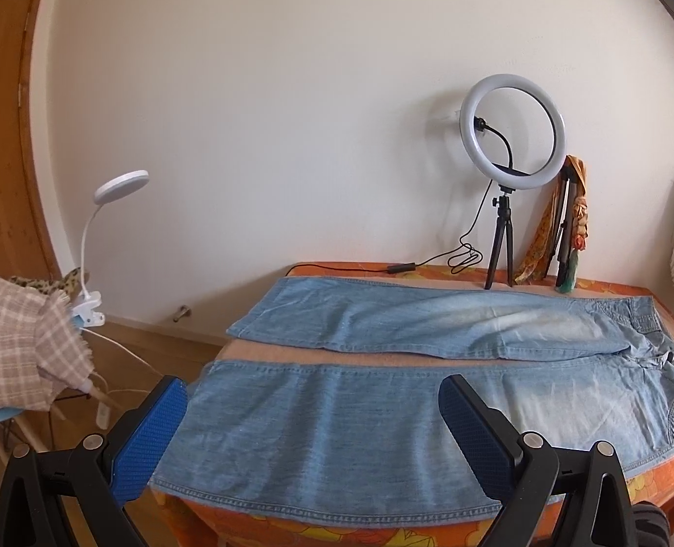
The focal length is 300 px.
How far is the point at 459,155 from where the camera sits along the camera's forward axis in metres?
0.656

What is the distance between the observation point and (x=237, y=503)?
23.0 cm

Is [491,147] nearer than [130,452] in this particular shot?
No

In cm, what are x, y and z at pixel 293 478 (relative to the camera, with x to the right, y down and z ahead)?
(-4.3, 21.8, 26.2)

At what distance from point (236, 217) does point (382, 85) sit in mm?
555

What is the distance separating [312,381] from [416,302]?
0.941 feet

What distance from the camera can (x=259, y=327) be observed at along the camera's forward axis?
0.541 meters

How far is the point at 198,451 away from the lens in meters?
0.286

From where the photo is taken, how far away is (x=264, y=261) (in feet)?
2.921

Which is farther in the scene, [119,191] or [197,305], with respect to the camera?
[197,305]

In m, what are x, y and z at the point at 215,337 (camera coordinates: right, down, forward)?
(-0.464, 0.245, 1.068)

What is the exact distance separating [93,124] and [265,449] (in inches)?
50.80

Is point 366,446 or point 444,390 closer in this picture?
point 444,390

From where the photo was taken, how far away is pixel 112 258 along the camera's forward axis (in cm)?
105.1

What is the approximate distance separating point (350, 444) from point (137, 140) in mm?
1079

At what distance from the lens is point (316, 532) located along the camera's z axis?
0.699 ft

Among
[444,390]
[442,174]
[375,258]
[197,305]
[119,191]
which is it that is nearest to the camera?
[444,390]

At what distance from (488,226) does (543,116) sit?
0.344 metres

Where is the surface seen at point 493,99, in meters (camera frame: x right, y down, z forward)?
(0.385, -0.424, 0.564)

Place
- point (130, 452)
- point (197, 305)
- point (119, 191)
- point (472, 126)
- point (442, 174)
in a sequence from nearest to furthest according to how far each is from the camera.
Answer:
point (130, 452), point (119, 191), point (472, 126), point (442, 174), point (197, 305)

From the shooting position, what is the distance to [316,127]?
701 mm

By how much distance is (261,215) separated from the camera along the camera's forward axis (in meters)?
0.831

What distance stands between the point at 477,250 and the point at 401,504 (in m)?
0.661
